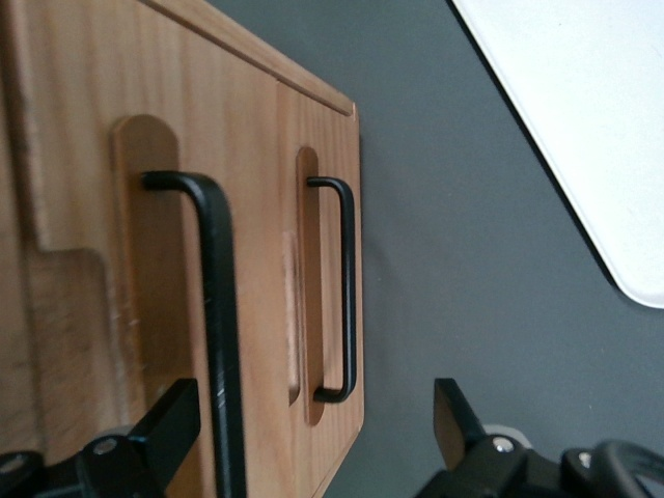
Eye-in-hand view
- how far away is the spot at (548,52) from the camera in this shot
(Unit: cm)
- 34.1 centimeters from the camera.
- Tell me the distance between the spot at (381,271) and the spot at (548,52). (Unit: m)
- 0.251 meters
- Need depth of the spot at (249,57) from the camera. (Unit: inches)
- I'd estimate 8.7 inches.
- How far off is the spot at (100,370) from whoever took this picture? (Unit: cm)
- It's roughly 13.8 centimeters from the lens.
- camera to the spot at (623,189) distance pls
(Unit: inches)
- Estimated at 13.2 inches.
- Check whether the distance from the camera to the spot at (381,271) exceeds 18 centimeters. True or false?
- true
